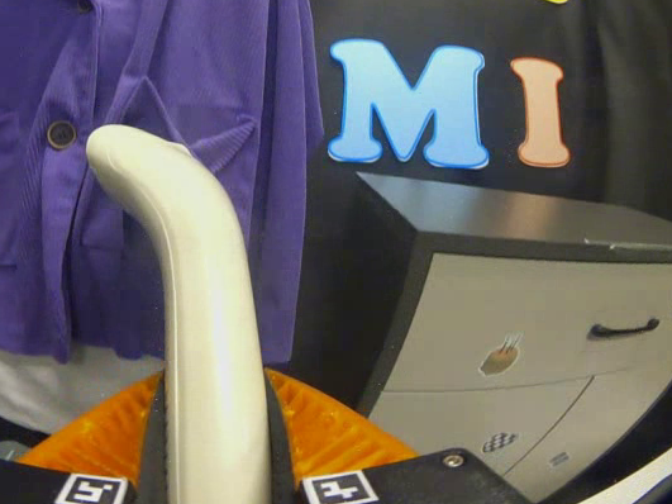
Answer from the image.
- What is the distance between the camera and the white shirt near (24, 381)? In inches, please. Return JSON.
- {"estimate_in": 11.6}
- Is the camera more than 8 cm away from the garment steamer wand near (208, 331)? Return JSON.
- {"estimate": true}
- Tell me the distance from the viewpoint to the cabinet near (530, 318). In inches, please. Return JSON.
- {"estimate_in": 12.3}
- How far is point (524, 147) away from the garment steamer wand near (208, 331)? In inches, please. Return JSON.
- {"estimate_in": 37.5}
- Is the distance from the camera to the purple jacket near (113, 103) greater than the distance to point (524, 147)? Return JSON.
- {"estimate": false}
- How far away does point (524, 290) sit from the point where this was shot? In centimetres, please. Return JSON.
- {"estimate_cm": 30.2}
